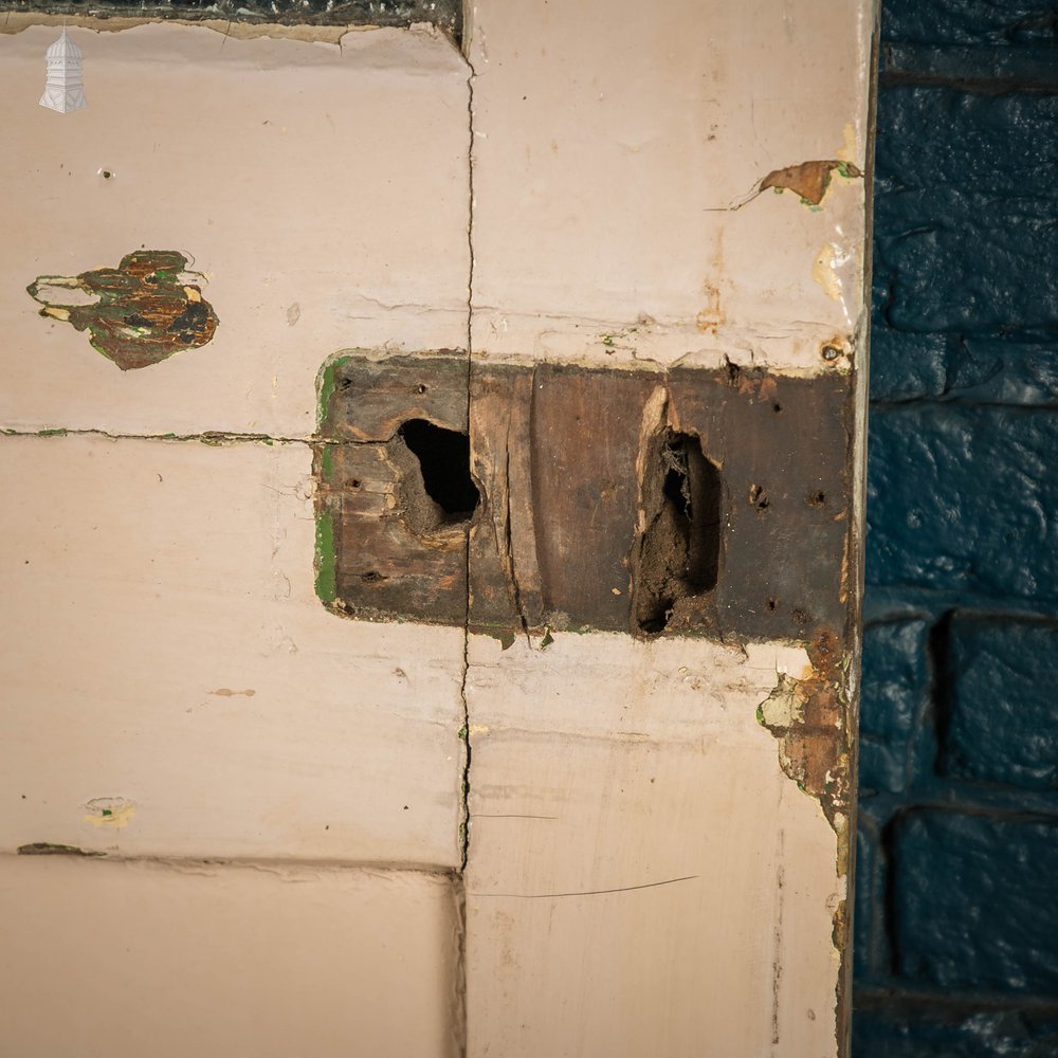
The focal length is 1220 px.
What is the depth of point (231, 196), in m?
0.346
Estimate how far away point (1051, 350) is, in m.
0.442
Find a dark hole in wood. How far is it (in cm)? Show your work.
Pixel: (677, 529)
Edge pixels: (662, 631), (692, 434)
Size in the image = √((692 - 662)² + (631 - 434)²) = 199 px
Physical size ≈ 5.8 cm
Depth = focal length · physical size / size in the image = 1220 · 5.8 / 199 = 35.6 cm
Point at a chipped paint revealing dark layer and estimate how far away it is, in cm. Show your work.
Pixel: (591, 497)
Edge pixels: (321, 485), (845, 510)
Size in the image = √((845 - 321)² + (510 - 485)²) = 525 px
Physical size ≈ 15.0 cm
Depth = focal length · physical size / size in the image = 1220 · 15.0 / 525 = 34.9 cm
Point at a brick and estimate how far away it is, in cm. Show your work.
Pixel: (891, 700)
Edge pixels: (880, 789), (899, 622)
Size in the image = √((899 - 880)² + (789 - 622)²) = 168 px
Physical size ≈ 6.3 cm
Depth = focal length · physical size / size in the image = 1220 · 6.3 / 168 = 45.8 cm
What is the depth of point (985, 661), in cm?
44.9
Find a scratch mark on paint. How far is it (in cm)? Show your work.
Pixel: (587, 891)
Edge pixels: (471, 895), (699, 876)
Size in the image = √((699 - 471)² + (895 - 876)²) = 229 px
Physical size ≈ 6.7 cm
Depth = focal length · physical size / size in the image = 1220 · 6.7 / 229 = 35.7 cm
